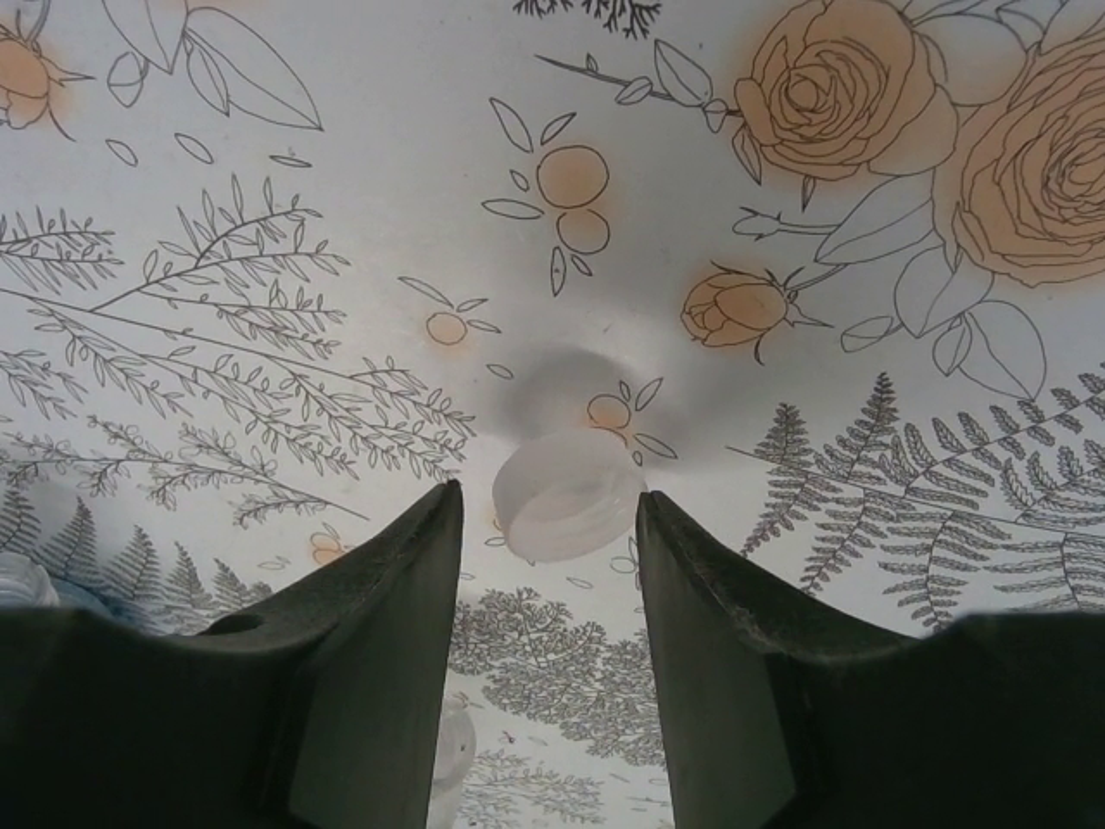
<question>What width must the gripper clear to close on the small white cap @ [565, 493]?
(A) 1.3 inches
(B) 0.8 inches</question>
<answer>A</answer>
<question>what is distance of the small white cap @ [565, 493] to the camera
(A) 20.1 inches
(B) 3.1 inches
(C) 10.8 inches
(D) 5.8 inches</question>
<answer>D</answer>
